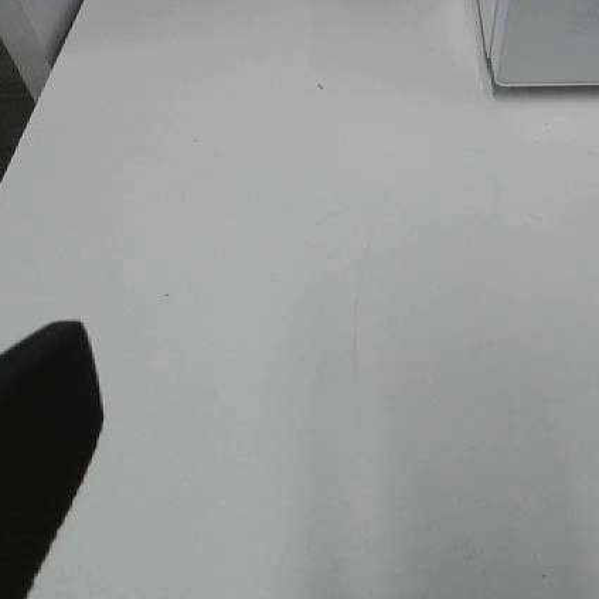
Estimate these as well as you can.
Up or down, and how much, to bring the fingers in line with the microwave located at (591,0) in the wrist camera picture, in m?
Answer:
0.048m up
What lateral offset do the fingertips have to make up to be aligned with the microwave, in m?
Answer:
0.148m to the right
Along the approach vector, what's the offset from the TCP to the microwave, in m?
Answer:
0.374m
